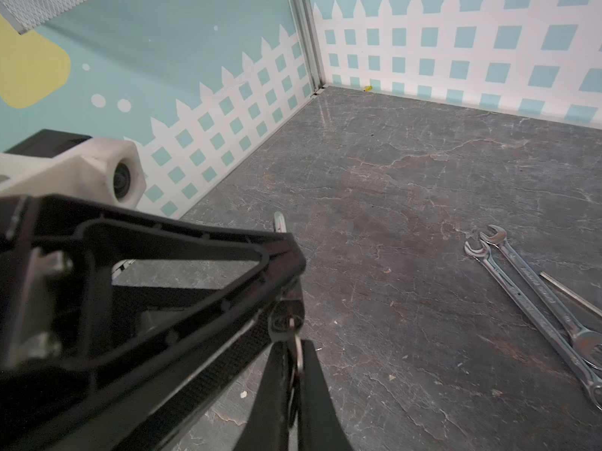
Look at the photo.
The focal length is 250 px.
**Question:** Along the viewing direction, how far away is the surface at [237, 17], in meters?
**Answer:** Roughly 0.508 meters.

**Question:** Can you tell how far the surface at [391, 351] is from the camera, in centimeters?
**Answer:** 28.1 centimeters.

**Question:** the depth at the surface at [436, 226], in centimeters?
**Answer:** 34.6 centimeters or so.

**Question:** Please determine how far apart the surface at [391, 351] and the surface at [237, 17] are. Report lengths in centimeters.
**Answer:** Roughly 62.4 centimeters in a straight line.

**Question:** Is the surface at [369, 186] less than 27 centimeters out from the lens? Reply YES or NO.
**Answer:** NO.

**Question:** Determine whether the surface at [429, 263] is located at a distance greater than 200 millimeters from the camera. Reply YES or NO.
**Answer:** YES.

